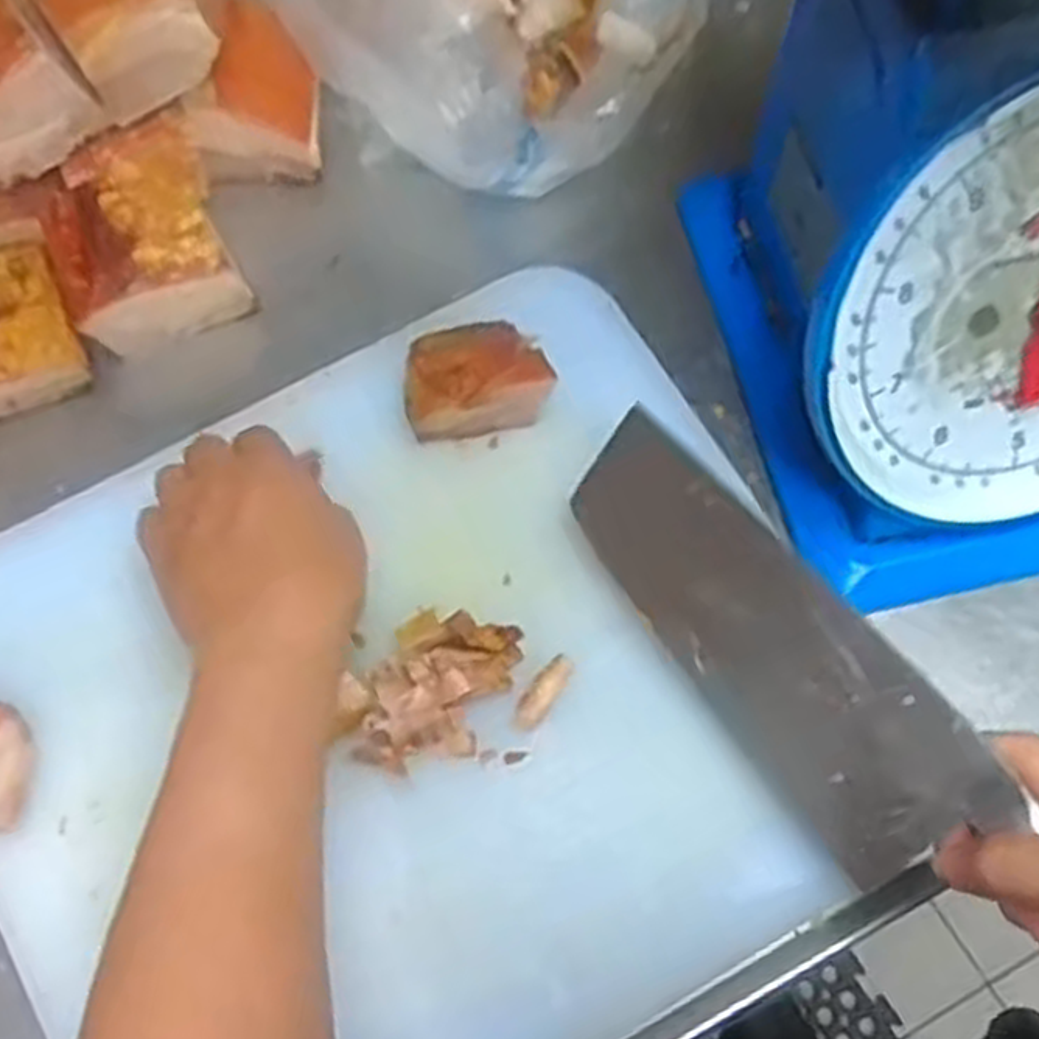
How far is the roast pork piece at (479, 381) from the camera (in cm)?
54.7
